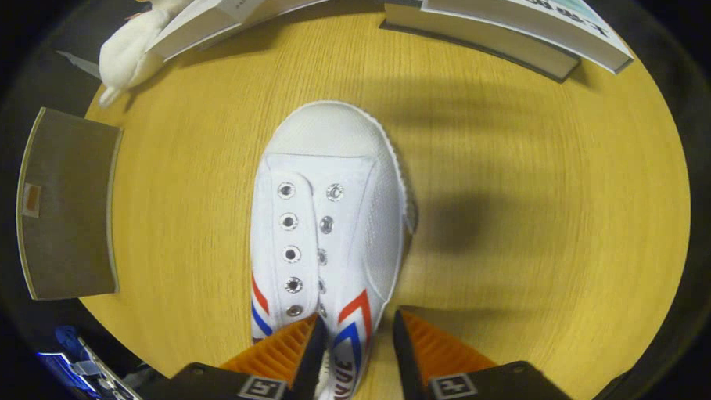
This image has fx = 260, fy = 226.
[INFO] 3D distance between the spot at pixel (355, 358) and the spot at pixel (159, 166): 290 millimeters
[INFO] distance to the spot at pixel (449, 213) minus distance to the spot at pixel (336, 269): 36 millimeters
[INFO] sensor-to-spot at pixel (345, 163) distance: 137 millimeters
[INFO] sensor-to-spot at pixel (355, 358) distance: 126 millimeters
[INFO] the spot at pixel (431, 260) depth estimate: 167 millimeters
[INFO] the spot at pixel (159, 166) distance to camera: 229 millimeters
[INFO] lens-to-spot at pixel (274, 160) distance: 146 millimeters
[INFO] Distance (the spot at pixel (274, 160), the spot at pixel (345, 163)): 44 millimeters
